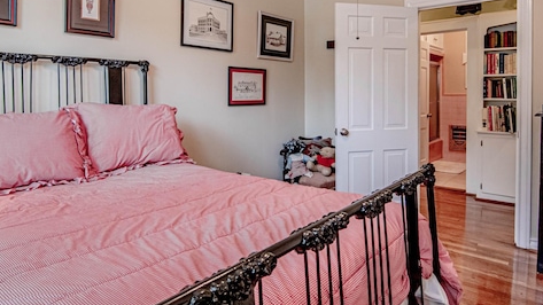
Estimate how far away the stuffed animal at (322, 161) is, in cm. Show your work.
Edges: (326, 146), (326, 176)
True size ≈ 29.4 cm
Size in the image = 176 - 146 = 30 px
Focal length ≈ 370 px
Distance = focal length · true size / size in the image = 370 · 29.4 / 30 = 362.6 cm
